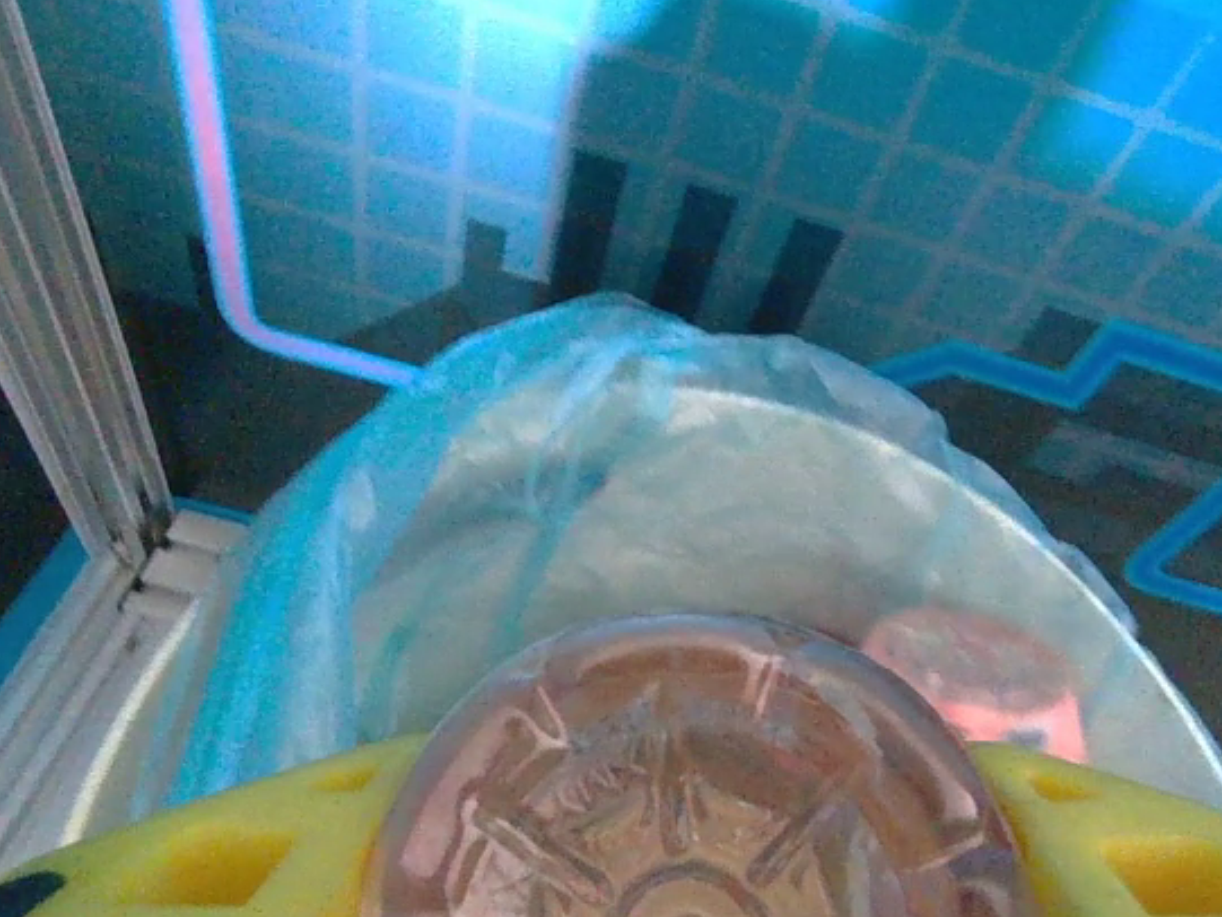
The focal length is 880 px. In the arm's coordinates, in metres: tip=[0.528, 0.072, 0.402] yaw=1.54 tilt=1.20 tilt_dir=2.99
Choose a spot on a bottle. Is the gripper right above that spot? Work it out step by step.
Bottle: pixel (687, 832)
Spot straight below the gripper: (698, 791)
Error right in the image ~ -0.007 m
Error up in the image ~ -0.011 m
Image right, in the arm's axes = (cos(yaw), sin(yaw)) = (cos(1.54), sin(1.54)) = (0.031, 1.000)
Image up, in the arm's axes = (-sin(yaw), cos(yaw)) = (-1.000, 0.031)
Move = error right * image right + error up * image up = -0.007 * (0.031, 1.000) + (-0.011) * (-1.000, 0.031) = (0.011, -0.007) m
New position = tip + move = (0.528, 0.072) + (0.011, -0.007) = (0.539, 0.065) m
Distance to move = sqrt(0.011**2 + (-0.007)**2) = 0.013 m
Lined up (within 0.02 m)? 0.013 < 0.02, so yes
